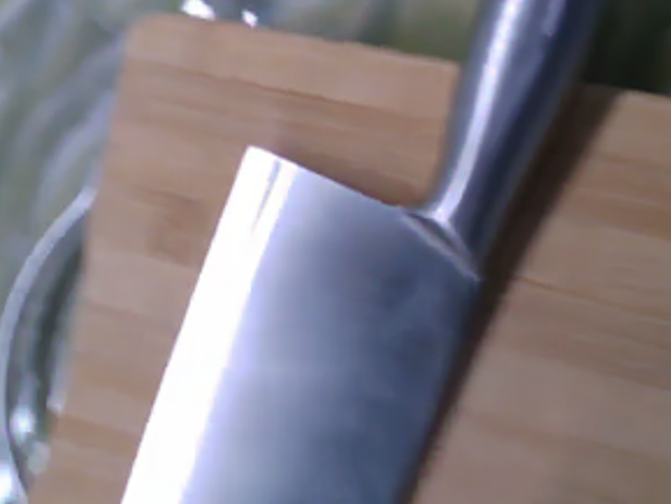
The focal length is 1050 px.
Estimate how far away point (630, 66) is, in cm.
30.7
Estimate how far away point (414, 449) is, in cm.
31.2
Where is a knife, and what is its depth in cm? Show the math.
Position in the image: (321, 342)
Edge pixels: (236, 181), (482, 279)
Apparent span = √((482 − 236)² + (279 − 181)²) = 265 px
Actual span ≈ 8.4 cm
Depth = focal length × actual span / apparent span = 1050 × 8.4 / 265 = 33.3 cm
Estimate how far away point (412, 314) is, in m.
0.307
